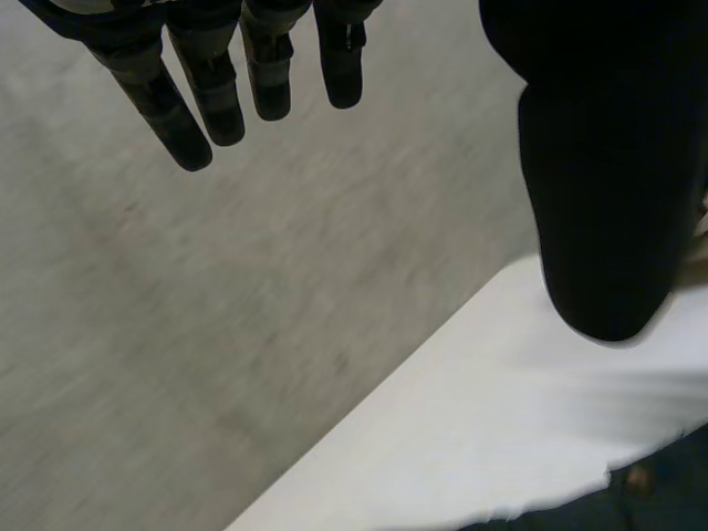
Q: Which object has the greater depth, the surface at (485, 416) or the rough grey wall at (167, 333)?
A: The rough grey wall at (167, 333)
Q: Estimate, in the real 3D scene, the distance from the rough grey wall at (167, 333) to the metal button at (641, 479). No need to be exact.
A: 21 inches
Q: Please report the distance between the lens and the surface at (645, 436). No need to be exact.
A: 13 inches
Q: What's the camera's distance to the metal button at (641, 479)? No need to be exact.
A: 11 inches
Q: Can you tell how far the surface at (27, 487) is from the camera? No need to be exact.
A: 19 inches
